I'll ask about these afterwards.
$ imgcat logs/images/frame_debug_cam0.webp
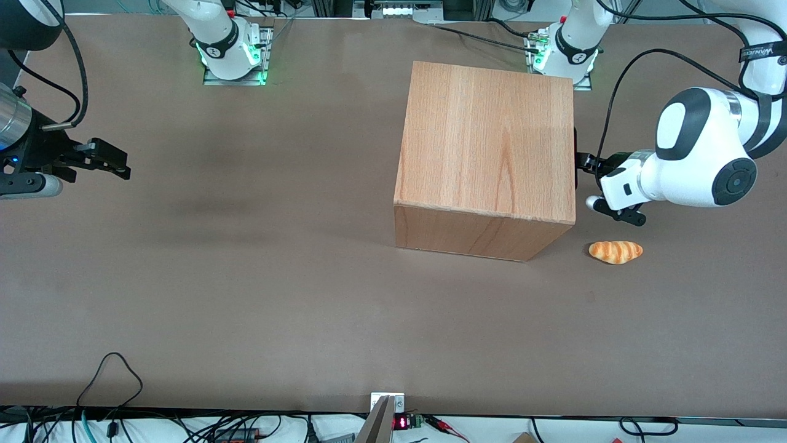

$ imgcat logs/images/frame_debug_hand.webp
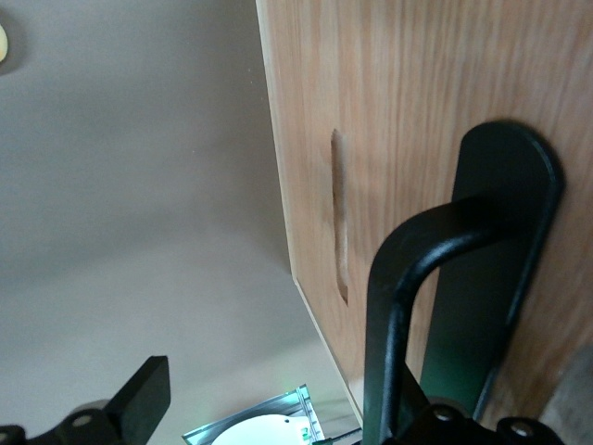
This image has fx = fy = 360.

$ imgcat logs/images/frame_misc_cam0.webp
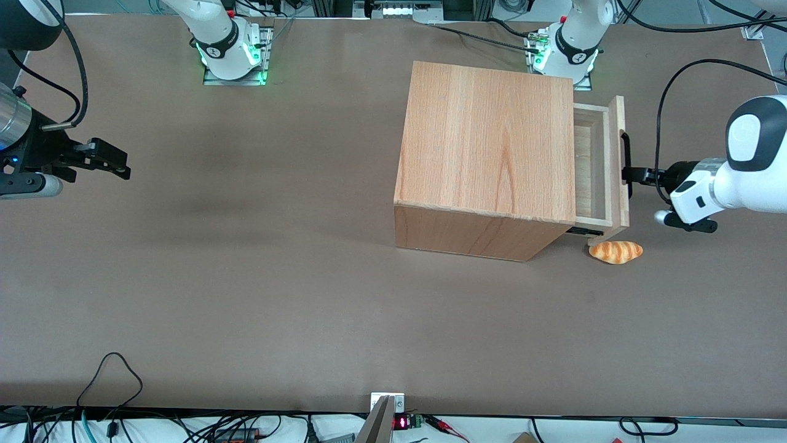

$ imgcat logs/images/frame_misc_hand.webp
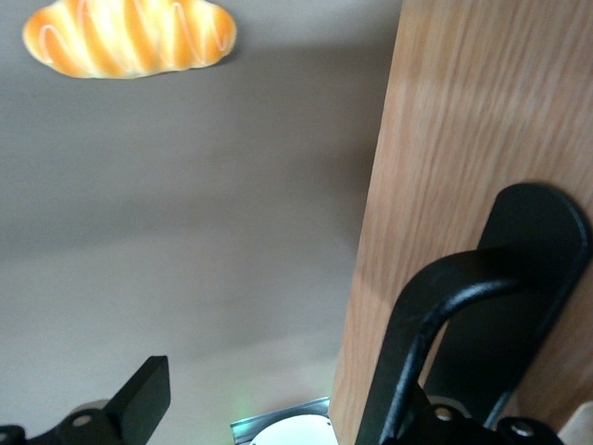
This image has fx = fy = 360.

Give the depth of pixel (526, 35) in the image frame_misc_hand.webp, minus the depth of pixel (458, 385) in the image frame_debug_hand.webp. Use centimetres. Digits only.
-2.5
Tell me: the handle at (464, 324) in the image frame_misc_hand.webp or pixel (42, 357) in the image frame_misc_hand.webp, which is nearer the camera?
handle at (464, 324) in the image frame_misc_hand.webp
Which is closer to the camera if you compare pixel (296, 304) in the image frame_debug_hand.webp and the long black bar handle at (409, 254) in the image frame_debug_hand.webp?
long black bar handle at (409, 254) in the image frame_debug_hand.webp
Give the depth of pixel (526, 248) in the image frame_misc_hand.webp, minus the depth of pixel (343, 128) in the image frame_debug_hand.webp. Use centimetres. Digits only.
-7.7
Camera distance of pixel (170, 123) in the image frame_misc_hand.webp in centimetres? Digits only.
30.2
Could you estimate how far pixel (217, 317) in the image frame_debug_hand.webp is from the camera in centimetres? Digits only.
43.0
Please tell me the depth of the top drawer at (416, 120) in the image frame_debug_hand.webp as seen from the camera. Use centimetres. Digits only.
12.1
